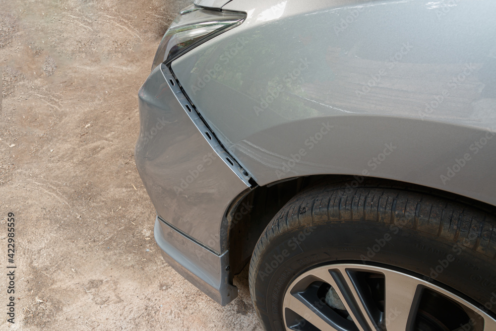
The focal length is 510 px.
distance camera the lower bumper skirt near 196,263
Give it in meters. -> 1.45
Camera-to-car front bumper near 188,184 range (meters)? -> 1.31
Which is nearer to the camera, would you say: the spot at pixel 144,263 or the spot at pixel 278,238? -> spot at pixel 278,238
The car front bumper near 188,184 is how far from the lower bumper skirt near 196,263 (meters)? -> 0.27
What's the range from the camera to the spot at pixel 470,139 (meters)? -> 0.89
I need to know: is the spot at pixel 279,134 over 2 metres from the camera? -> no
